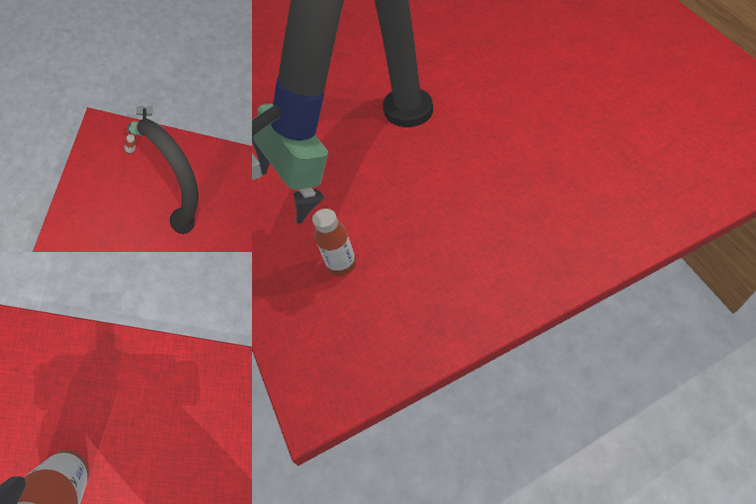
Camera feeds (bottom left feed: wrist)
<question>lateral offset of the bottle from the gripper fingers in cm? Just the number. Use signs: + is left.</question>
<answer>+4.7</answer>
<question>How far ahead along the tool axis is the bottle from the TCP in cm? Just the number.</question>
<answer>3.4</answer>
